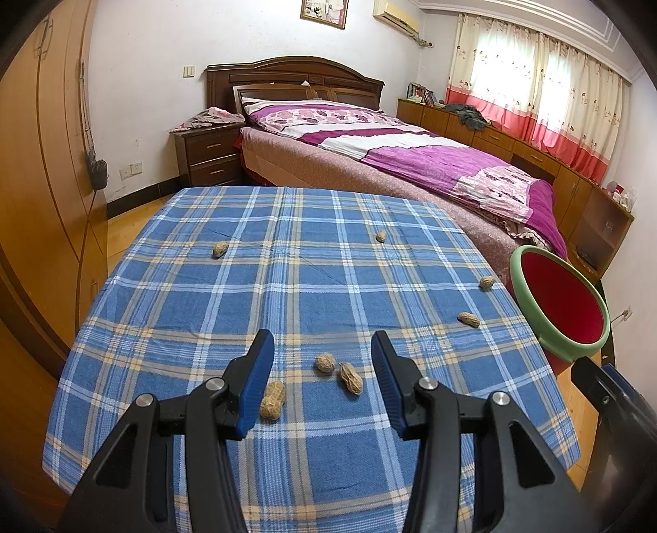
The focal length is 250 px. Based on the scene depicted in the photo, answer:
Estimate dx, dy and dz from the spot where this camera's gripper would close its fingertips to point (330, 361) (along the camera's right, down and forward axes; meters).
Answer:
(0.004, 0.041, 0.072)

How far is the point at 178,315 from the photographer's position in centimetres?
22.6

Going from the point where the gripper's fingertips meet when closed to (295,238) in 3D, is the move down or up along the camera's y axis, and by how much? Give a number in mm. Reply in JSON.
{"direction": "up", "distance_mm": 80}

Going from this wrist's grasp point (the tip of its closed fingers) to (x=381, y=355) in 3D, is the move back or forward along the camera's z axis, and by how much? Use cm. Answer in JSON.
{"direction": "back", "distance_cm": 3.2}

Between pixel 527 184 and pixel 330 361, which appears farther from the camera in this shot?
pixel 527 184

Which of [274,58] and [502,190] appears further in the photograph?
[274,58]

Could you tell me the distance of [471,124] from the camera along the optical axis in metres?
2.257

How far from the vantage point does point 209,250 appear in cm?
30.9

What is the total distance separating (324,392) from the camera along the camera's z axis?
0.189 metres

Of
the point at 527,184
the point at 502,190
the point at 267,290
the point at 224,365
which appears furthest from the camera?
the point at 527,184

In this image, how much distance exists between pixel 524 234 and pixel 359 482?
31.84 inches

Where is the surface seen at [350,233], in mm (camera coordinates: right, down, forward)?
(37, -56, 374)

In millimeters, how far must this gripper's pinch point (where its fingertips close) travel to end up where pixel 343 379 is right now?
91

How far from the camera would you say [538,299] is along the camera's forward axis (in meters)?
0.406

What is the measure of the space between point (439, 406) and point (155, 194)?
2.114m

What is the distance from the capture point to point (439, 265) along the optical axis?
0.338 meters

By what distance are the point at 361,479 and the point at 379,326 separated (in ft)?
0.490

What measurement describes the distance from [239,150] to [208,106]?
501 millimetres

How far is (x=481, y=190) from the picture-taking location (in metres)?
0.733

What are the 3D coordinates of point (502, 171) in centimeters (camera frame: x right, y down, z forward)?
(112.4, -63.1, 122.2)

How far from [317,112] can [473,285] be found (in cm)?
191.3

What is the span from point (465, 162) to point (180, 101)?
1.951 meters

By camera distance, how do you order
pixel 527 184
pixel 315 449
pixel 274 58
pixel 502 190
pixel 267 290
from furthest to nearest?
pixel 274 58 > pixel 527 184 > pixel 502 190 > pixel 267 290 > pixel 315 449

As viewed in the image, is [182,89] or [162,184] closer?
[182,89]

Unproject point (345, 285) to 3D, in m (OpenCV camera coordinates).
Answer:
(0.023, 0.017, 0.288)

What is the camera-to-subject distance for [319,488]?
12.7 cm

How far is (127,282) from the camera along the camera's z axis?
24.4cm
